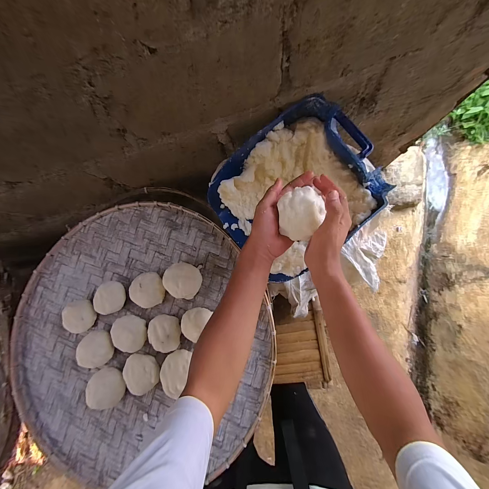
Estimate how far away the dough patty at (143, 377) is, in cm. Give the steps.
Endpoints: (139, 353), (139, 396)
True size: about 10.8 cm
Size in the image = 396 - 353 = 43 px
Focal length: about 220 px
Distance from the camera = focal length * true size / size in the image = 220 * 10.8 / 43 = 55.3 cm
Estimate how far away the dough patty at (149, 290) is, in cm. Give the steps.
Endpoints: (128, 290), (165, 290)
True size: about 9.8 cm
Size in the image = 165 - 128 = 37 px
Distance from the camera = focal length * true size / size in the image = 220 * 9.8 / 37 = 58.3 cm
